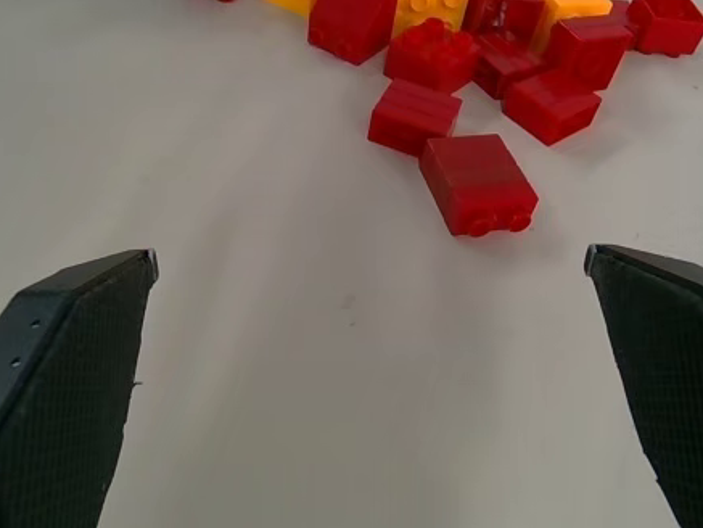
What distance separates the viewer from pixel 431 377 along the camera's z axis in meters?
0.19

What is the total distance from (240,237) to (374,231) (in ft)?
0.15

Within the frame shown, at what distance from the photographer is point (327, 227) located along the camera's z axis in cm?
22.6

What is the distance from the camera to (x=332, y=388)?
7.32 inches

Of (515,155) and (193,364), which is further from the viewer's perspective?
(515,155)

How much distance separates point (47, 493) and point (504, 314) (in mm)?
167

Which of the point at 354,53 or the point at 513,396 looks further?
the point at 354,53

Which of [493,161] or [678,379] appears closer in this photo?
[678,379]

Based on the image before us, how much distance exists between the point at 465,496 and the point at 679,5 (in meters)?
0.29

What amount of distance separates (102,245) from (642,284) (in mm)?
172

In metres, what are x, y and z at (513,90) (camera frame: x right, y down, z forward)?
(0.071, -0.076, 0.274)

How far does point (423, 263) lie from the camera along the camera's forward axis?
0.22m

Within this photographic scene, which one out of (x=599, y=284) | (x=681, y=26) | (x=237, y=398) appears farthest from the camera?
(x=681, y=26)

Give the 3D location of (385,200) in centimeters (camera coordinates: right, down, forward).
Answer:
(1.3, -2.4, 23.8)

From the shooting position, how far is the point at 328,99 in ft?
0.90

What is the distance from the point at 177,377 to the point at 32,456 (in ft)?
0.40

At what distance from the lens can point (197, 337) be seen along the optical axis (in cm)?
19.2

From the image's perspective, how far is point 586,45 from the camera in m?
0.28

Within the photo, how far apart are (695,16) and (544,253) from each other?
19.0cm

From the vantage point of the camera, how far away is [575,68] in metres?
0.29

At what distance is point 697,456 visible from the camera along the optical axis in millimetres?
75

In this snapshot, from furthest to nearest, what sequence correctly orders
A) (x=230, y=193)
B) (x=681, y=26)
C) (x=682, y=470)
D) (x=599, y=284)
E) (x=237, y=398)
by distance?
(x=681, y=26), (x=230, y=193), (x=237, y=398), (x=599, y=284), (x=682, y=470)

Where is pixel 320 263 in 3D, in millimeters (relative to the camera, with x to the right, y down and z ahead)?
(-10, -1, 215)
